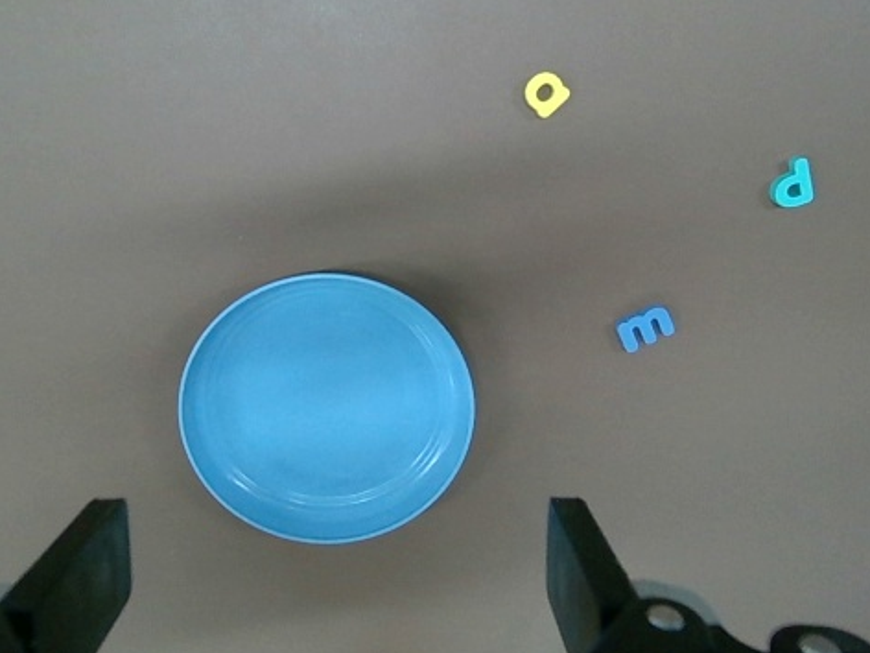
[request] What lateral correction lines the TCP up with the blue plate at column 323, row 408? I need it in centimetres.
[reply] 3.3 centimetres left
[request] Please estimate how far the blue plate at column 323, row 408 lies ahead of the gripper tips along its pointing axis. I need it in centimetres.
[reply] 32.7 centimetres
